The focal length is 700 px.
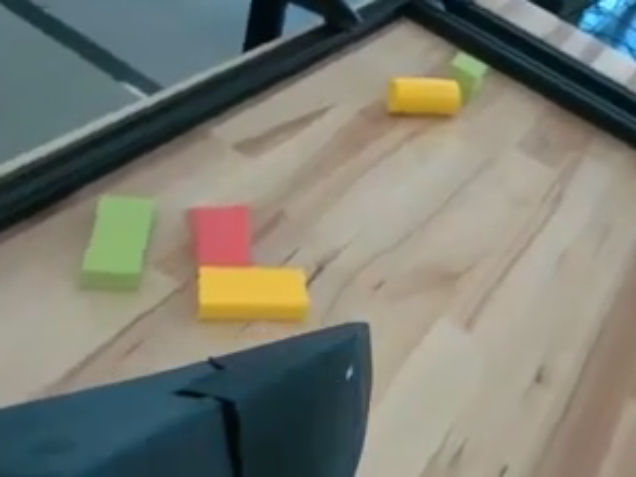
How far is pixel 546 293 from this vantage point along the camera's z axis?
0.480 metres

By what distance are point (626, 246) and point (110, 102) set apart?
1594 millimetres

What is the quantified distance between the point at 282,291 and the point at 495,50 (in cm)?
39.8

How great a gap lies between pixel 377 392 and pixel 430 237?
14.0cm

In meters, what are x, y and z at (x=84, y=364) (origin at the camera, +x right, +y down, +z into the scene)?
(-0.115, 0.064, 0.385)

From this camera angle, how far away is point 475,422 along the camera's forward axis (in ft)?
1.299

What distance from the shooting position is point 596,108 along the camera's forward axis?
0.649 m

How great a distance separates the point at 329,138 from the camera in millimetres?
553

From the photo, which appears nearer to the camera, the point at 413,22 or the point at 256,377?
the point at 256,377

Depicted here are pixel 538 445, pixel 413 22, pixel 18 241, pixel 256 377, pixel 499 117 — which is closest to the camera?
pixel 256 377

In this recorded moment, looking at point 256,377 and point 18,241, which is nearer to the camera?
point 256,377

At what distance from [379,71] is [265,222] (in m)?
0.229

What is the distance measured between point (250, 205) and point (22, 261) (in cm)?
13.7

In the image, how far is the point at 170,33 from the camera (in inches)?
85.40

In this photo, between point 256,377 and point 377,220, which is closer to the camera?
point 256,377

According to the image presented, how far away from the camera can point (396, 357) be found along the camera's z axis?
419 mm

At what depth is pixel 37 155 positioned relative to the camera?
462 mm

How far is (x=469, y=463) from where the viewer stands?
37.7 centimetres

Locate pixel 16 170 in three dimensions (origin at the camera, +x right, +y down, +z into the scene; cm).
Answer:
(-17.1, -4.0, 44.8)

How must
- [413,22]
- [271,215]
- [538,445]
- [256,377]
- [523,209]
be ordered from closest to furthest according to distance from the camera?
[256,377]
[538,445]
[271,215]
[523,209]
[413,22]

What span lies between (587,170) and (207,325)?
1.218ft

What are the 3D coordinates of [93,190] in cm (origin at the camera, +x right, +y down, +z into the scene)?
(-13.5, -3.0, 47.0)

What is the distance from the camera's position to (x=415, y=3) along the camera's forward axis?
717 mm
